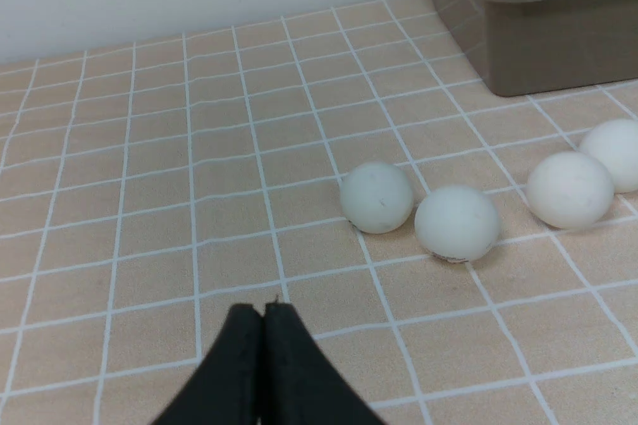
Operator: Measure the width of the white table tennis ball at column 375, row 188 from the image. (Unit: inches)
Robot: Looks like 1.5in.
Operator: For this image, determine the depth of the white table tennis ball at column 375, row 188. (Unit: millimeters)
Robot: 301mm, roughly.
